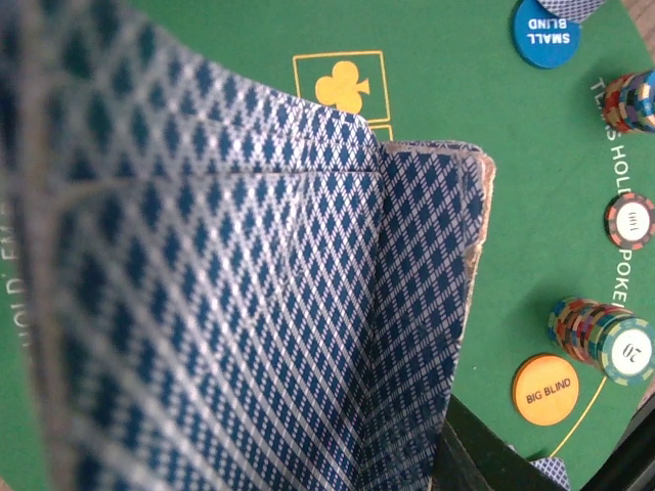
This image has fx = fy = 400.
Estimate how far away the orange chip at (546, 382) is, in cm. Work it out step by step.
Physical size ≈ 4.9 cm
Edges: (546, 355), (546, 425)
Size in the image = 425 - 355 = 70 px
Distance from the camera = focal length · physical size / size in the image = 400 · 4.9 / 70 = 28.0 cm
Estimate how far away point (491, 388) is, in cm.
26.9
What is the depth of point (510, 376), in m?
0.27
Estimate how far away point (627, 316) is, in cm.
23.1
